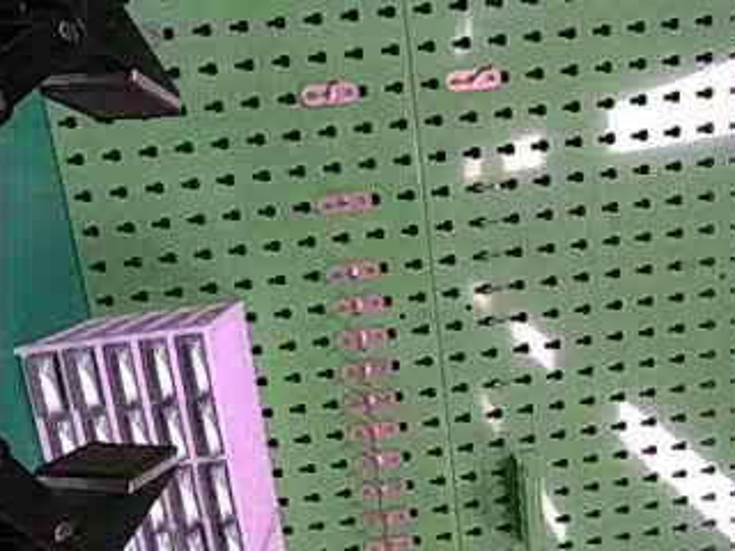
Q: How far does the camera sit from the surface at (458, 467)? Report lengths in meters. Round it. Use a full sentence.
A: The distance from the camera to the surface at (458, 467) is 0.77 meters.
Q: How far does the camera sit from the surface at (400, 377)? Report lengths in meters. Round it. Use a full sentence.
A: The distance from the camera to the surface at (400, 377) is 0.75 meters.
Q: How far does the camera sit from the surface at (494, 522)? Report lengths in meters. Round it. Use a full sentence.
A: The distance from the camera to the surface at (494, 522) is 0.79 meters.
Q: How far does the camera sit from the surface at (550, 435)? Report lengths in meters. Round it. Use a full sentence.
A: The distance from the camera to the surface at (550, 435) is 0.76 meters.
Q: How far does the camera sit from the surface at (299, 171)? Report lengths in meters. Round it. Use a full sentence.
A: The distance from the camera to the surface at (299, 171) is 0.73 meters.
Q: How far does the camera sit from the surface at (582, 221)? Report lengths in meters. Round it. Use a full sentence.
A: The distance from the camera to the surface at (582, 221) is 0.71 meters.
